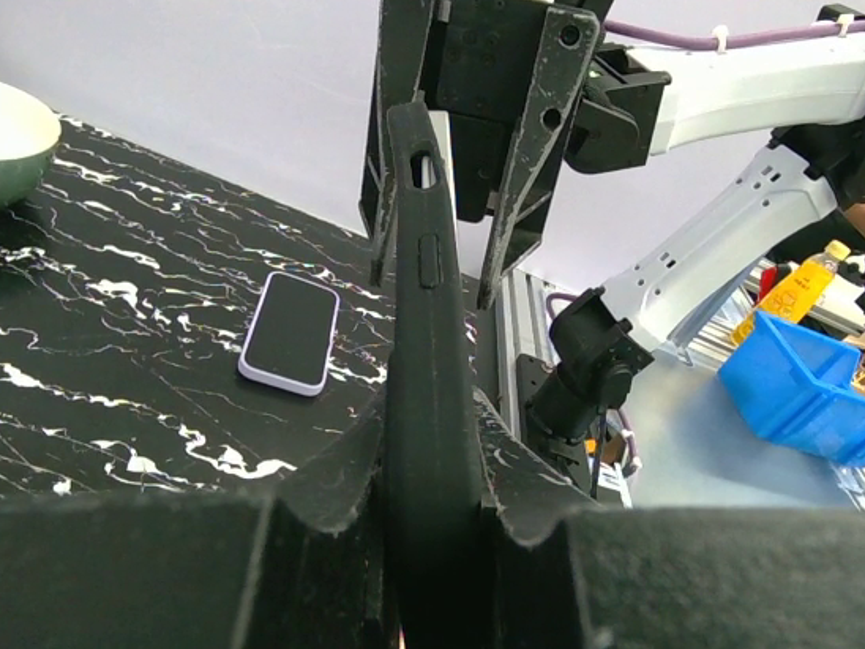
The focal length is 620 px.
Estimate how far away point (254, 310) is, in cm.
59.0
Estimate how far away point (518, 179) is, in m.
0.24
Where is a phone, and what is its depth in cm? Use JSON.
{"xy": [291, 337], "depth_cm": 56.7}
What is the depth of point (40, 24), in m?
0.72
